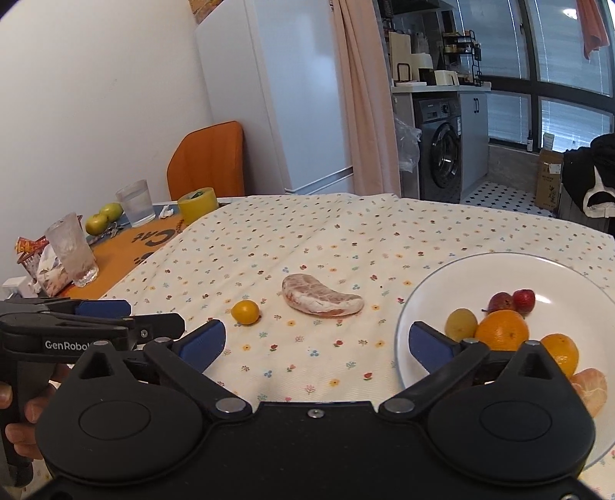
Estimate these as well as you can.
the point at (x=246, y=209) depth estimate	53.5 cm
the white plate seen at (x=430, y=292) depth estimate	21.7 cm
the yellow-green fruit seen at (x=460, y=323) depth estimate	19.3 cm
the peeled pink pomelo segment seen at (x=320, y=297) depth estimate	26.2 cm
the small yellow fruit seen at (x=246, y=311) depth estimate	26.3 cm
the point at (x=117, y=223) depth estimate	68.6 cm
